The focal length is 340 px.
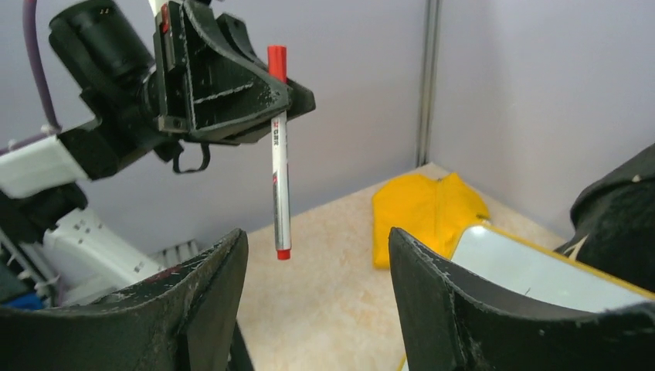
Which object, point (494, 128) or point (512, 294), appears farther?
point (494, 128)

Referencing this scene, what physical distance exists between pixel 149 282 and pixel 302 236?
747 mm

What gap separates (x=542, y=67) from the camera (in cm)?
68.0

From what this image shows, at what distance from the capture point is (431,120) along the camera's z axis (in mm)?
1013

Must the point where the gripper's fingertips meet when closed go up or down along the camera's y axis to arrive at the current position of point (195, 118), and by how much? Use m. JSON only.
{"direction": "up", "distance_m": 0.068}

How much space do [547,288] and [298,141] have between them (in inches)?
24.55

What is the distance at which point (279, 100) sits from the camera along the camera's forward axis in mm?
201

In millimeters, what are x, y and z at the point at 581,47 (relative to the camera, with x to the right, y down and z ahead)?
(468, -259, 610)

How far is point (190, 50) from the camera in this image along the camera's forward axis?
234 mm

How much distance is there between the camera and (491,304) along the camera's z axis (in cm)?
7.1

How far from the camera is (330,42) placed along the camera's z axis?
2.556 ft

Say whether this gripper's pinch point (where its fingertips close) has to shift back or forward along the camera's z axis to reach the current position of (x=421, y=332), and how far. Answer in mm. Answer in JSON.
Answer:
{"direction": "back", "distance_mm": 53}

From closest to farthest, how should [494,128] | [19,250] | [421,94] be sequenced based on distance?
[19,250] → [494,128] → [421,94]

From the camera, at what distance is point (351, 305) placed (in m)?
0.648

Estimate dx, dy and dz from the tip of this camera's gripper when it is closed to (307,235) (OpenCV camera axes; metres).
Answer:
(-0.047, 0.097, 0.678)

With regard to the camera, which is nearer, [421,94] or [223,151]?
[223,151]

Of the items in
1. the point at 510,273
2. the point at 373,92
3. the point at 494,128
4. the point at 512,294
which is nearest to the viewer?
the point at 512,294

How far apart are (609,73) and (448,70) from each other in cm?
37.3

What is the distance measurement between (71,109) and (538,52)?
0.910 meters

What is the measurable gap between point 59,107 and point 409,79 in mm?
807

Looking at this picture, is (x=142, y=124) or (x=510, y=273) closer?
(x=142, y=124)

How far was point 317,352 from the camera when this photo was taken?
0.575 m

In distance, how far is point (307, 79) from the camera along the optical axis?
0.793 m

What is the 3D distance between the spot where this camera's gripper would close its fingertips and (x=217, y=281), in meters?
0.056

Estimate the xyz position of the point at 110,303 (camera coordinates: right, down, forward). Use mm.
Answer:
(-44, 23, 67)

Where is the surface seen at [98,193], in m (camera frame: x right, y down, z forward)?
(-0.479, 0.012, 0.691)
